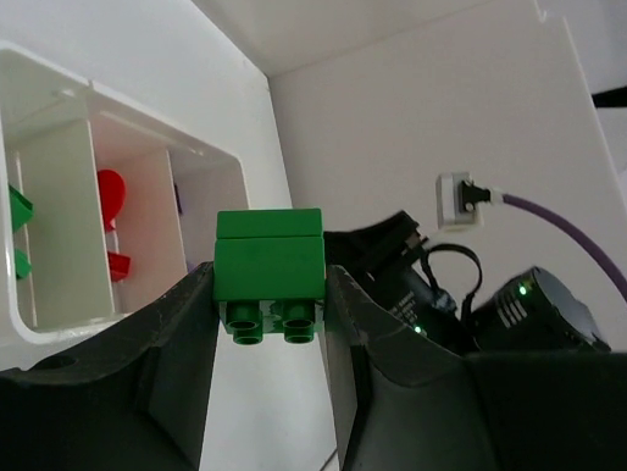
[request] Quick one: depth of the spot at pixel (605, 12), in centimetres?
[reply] Looks like 101.5 centimetres.
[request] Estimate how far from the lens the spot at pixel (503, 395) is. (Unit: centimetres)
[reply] Maybe 3.7 centimetres.
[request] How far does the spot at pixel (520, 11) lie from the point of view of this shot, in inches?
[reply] About 33.8 inches from the camera.
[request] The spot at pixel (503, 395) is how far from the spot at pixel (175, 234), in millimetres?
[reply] 352 millimetres
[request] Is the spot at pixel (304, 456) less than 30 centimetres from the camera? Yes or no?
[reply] no
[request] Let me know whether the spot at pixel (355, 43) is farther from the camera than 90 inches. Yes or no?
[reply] no
